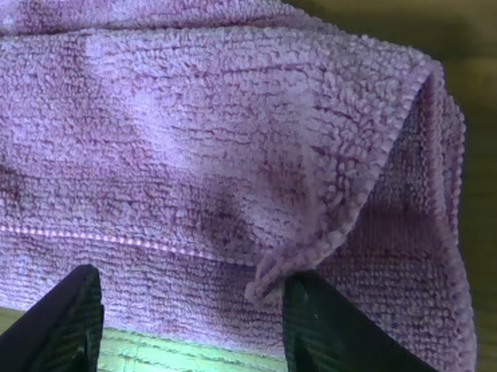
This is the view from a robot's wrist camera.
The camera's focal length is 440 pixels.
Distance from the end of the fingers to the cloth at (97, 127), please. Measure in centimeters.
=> I estimate 6.5 cm.
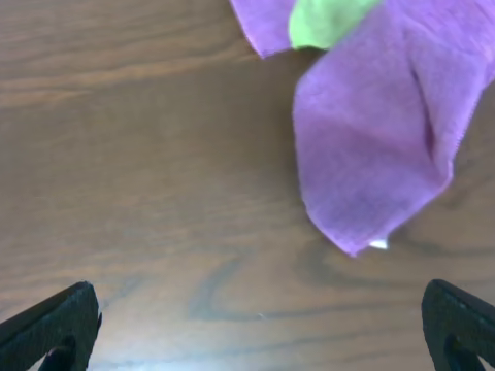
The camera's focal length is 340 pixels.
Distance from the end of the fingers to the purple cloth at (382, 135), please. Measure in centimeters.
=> I estimate 22.8 cm.
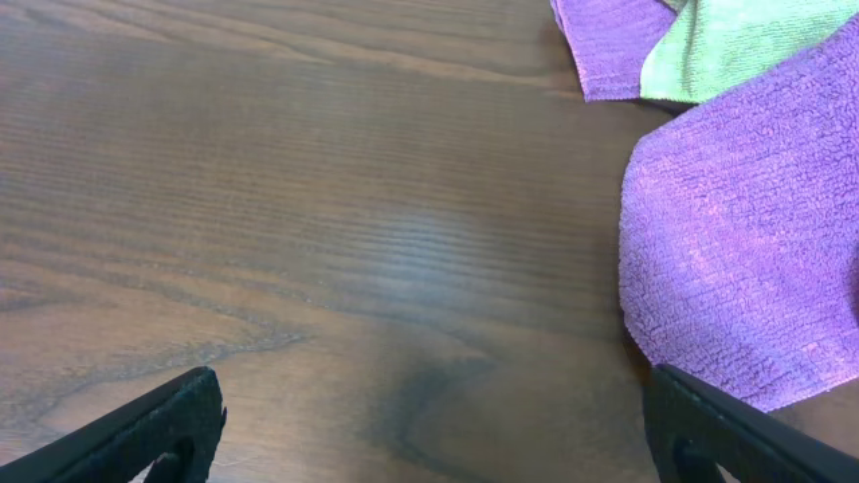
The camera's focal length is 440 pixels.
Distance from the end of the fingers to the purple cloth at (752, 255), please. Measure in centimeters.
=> I estimate 20.2 cm.
